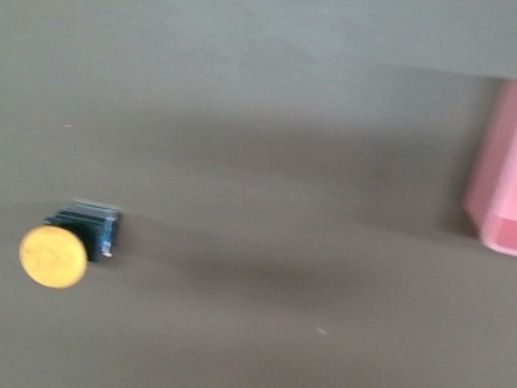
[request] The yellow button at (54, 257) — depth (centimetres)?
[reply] roughly 33.9 cm
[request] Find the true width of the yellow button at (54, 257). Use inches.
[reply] roughly 1.6 in
